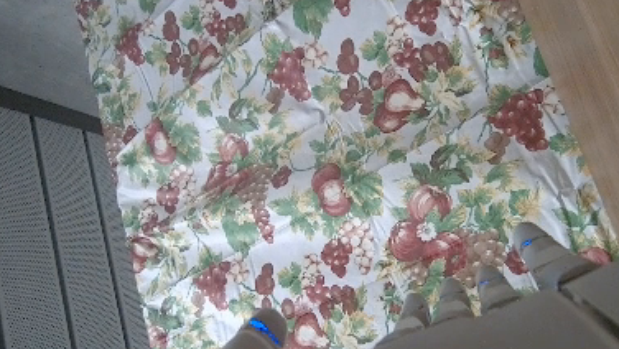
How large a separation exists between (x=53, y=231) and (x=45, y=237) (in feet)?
0.13

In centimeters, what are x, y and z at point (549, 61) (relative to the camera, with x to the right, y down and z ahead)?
(34.5, -14.8, 51.3)

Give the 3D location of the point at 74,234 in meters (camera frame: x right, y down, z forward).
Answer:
(-0.891, 0.223, 1.497)

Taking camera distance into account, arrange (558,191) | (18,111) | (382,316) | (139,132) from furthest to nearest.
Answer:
(18,111) → (139,132) → (382,316) → (558,191)

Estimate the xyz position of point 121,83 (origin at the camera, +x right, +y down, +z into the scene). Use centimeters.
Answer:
(-42.3, -18.4, 92.2)

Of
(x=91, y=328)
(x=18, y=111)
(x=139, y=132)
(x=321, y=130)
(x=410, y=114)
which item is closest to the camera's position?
(x=410, y=114)

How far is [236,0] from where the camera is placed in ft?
2.68

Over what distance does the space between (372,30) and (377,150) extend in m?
0.20

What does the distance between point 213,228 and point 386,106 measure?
0.39m

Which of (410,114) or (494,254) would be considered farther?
(410,114)

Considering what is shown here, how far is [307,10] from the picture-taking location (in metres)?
0.71

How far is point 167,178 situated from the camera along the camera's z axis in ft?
2.71

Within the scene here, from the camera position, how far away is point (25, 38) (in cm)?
136.8

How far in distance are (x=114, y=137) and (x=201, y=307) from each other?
424 mm

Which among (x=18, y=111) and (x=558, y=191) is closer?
(x=558, y=191)

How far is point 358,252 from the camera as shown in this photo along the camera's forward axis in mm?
613

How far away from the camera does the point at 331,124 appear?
68.9 centimetres

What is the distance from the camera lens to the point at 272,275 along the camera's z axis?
2.197 ft

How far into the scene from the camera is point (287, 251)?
67.0cm

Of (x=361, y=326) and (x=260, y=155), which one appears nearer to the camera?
(x=361, y=326)

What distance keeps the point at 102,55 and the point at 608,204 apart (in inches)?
41.18

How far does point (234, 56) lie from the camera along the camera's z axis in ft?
2.51

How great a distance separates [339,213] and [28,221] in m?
1.27
